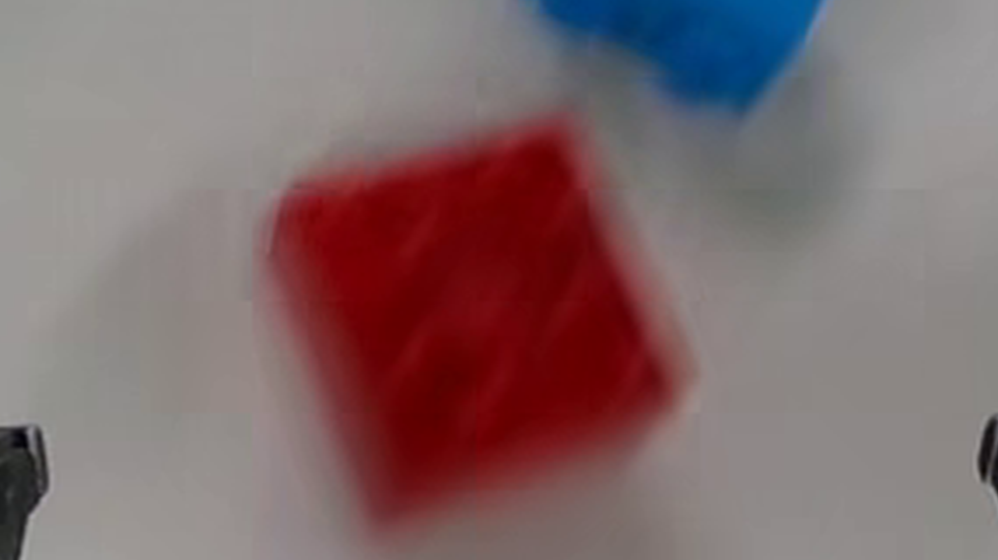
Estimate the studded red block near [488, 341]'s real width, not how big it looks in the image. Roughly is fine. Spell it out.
Thirty-three millimetres
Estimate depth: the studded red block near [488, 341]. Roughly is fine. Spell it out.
One hundred thirty-two millimetres
